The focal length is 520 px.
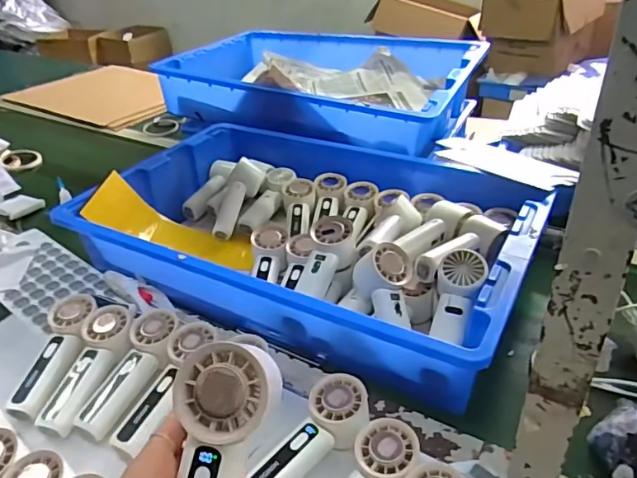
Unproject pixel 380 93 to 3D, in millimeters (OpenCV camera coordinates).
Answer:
(155, -362, 1297)

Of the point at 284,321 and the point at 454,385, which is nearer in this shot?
the point at 454,385

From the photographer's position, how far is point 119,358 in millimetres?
604

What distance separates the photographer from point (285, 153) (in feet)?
3.324

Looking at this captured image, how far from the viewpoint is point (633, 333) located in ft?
2.077

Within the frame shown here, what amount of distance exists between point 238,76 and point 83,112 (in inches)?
31.75

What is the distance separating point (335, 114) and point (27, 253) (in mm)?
601

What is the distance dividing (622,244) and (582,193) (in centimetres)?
4.0

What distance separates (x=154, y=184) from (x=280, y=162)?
24.0 centimetres

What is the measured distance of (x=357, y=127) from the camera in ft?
3.311

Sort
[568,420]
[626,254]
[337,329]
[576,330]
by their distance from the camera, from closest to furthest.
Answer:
[626,254] < [576,330] < [568,420] < [337,329]

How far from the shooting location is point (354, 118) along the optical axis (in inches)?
39.32

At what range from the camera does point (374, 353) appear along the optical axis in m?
0.581

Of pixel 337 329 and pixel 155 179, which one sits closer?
pixel 337 329

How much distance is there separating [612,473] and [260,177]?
680 mm

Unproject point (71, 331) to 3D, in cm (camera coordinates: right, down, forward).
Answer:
(-30.1, 11.3, 63.6)

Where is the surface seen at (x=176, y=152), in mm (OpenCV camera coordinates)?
(-269, -163, 985)

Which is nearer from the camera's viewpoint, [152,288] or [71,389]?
[71,389]

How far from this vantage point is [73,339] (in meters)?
0.629

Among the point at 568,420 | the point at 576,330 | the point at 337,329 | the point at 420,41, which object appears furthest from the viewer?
the point at 420,41

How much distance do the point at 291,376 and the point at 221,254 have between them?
1.012 feet

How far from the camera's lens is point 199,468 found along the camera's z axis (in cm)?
30.5

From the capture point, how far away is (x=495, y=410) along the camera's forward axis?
22.99 inches
